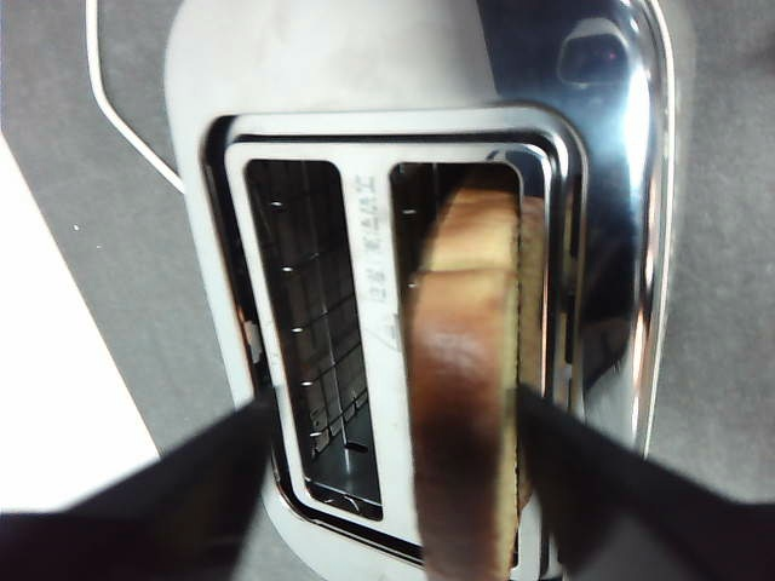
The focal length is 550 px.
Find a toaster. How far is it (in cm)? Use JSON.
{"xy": [329, 121], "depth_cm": 15.3}
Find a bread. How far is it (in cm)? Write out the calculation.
Position in the image: (461, 341)
Edges: (409, 374), (515, 374)
Size in pixels = 515 − 409 = 106 px
Real size ≈ 2.0 cm
Distance from the camera = focal length × real size / size in pixels = 550 × 2.0 / 106 = 10.4 cm
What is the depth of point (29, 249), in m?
0.54
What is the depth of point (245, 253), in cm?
19.3
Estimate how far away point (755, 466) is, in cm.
32.5
